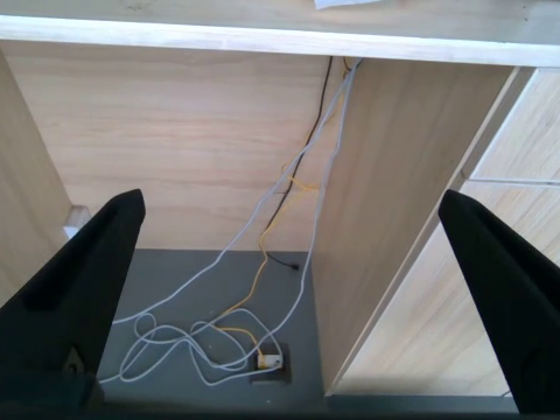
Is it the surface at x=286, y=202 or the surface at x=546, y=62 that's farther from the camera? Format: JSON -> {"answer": "surface at x=286, y=202"}
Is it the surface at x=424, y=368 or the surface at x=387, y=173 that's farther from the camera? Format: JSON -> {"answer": "surface at x=424, y=368"}
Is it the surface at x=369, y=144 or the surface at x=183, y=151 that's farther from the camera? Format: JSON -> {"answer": "surface at x=183, y=151"}
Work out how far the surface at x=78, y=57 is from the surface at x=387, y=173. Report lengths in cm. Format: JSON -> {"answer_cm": 68.4}
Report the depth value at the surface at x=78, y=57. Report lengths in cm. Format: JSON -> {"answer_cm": 83.6}
